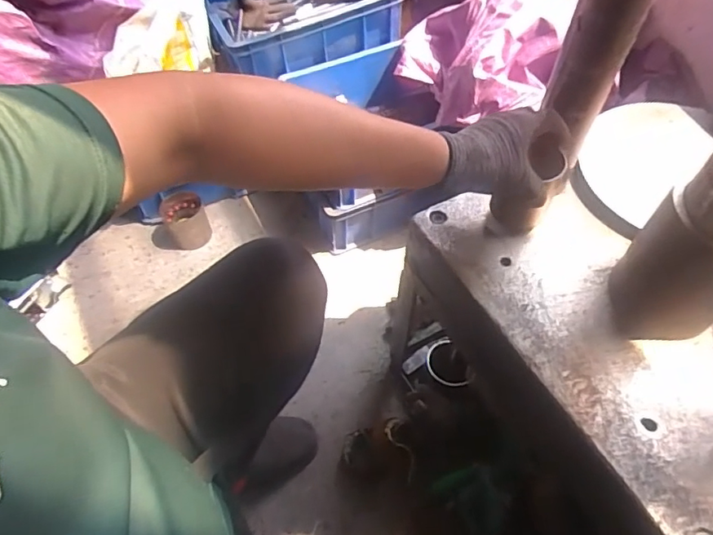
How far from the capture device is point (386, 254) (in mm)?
1142

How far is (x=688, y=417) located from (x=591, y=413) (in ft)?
0.31

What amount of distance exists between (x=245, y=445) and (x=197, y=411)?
9.3cm

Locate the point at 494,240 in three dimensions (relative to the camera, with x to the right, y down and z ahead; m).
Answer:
(0.170, -0.034, 0.637)

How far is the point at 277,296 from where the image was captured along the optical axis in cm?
56.3

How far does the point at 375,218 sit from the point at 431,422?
46.2 cm

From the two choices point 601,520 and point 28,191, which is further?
point 601,520

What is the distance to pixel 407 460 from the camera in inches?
34.03

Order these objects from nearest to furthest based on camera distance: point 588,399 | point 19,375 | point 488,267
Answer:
point 19,375 → point 588,399 → point 488,267

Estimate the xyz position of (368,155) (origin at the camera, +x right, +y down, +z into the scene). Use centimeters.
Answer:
(1.1, -10.1, 46.8)

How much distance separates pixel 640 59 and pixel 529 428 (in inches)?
31.18

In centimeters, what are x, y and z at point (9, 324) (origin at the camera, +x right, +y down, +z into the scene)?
(-19.8, 3.3, 29.6)

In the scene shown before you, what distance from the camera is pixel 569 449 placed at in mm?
793

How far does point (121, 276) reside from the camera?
1.13 meters

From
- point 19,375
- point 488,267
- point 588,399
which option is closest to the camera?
point 19,375

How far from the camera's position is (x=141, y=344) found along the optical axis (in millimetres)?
545

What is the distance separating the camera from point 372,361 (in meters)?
1.01

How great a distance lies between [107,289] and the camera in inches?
43.94

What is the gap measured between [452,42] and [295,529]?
925 millimetres

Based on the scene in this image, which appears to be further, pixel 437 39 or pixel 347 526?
pixel 437 39

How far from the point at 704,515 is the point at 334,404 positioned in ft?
2.05

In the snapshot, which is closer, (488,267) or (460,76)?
(488,267)

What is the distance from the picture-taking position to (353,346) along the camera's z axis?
1035 millimetres
